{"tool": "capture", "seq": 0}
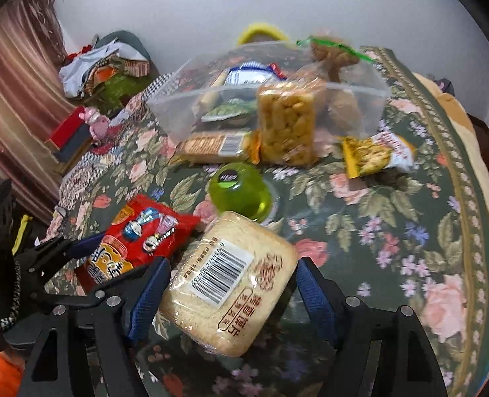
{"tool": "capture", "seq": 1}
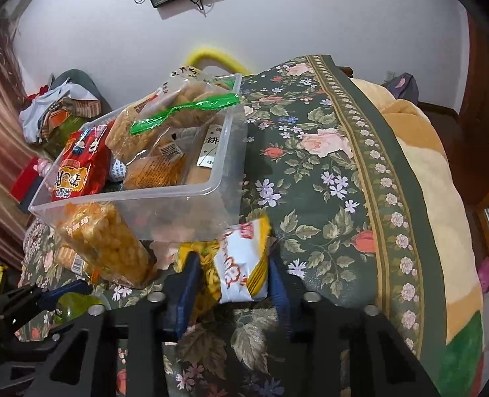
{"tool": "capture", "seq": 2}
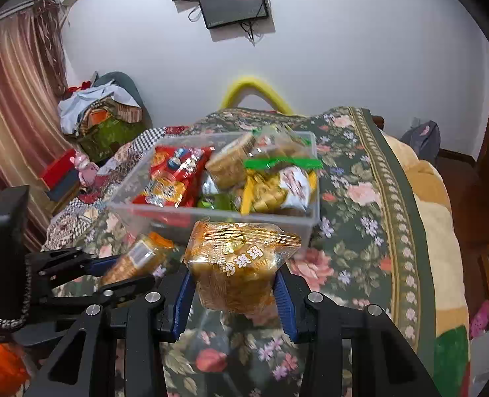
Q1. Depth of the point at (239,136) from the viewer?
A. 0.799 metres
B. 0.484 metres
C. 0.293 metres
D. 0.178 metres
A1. C

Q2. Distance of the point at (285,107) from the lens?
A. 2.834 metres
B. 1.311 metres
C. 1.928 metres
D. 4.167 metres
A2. B

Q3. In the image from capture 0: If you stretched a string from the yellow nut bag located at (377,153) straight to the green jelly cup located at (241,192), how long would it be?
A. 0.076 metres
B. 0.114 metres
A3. B

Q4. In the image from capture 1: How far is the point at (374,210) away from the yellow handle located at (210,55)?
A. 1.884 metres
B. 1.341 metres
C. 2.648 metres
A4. B

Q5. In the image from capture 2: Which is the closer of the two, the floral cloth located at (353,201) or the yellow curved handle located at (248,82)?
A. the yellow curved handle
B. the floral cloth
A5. B

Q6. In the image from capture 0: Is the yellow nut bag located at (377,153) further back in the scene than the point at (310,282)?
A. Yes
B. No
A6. A

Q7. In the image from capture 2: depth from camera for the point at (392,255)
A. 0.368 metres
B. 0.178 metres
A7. B

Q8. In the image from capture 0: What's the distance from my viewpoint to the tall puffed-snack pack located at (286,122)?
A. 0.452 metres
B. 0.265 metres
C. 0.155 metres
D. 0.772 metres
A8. C

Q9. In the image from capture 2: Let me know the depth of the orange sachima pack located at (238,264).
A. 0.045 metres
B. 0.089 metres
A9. B

